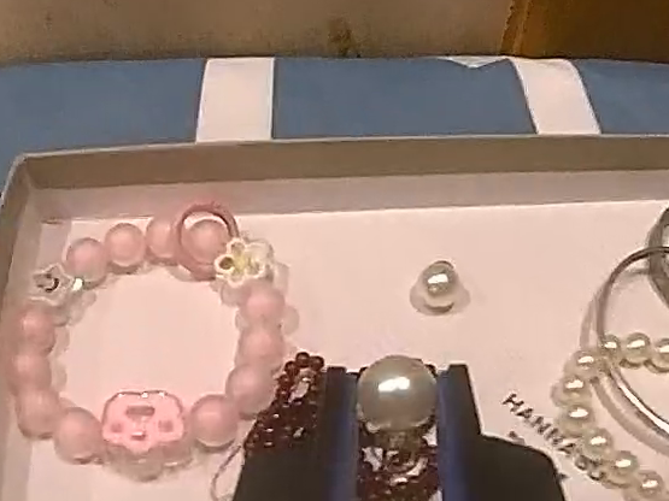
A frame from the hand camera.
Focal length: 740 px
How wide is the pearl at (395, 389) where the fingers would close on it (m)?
0.013 m.
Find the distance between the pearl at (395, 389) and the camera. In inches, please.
4.5 in.
